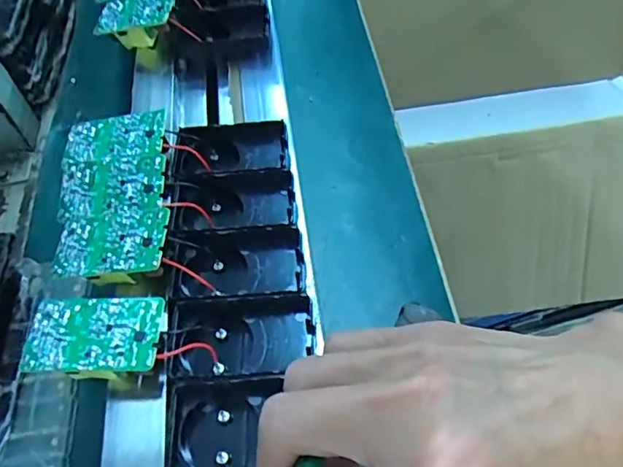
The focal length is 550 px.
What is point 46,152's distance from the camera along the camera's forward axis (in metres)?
0.465

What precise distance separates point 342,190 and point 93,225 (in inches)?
7.33

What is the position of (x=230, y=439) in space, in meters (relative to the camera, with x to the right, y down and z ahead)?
(-0.039, 0.100, 0.268)

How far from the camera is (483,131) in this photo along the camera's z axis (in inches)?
38.73

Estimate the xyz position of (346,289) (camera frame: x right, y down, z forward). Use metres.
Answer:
(0.023, 0.037, 0.373)

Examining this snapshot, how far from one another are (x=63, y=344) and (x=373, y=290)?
7.61 inches

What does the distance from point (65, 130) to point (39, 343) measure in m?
0.275

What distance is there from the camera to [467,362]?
19.9 centimetres

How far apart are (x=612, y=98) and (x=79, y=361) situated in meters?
1.013

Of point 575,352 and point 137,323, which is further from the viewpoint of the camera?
point 137,323

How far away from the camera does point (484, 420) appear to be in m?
0.174

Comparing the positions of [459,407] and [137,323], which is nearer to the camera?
[459,407]

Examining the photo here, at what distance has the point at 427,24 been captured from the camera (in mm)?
1020

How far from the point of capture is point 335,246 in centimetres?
39.1

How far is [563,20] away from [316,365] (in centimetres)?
97.4

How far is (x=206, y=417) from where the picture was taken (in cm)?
26.9

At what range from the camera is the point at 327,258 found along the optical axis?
1.264 feet

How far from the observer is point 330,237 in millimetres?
394

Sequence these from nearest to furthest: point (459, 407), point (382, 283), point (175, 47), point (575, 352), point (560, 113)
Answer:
point (459, 407)
point (575, 352)
point (382, 283)
point (175, 47)
point (560, 113)

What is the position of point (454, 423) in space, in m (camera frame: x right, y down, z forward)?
(0.045, 0.059, 0.173)

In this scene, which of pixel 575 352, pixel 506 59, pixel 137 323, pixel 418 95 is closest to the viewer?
pixel 575 352

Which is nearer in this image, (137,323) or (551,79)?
(137,323)

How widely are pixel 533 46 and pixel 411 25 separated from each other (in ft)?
0.799
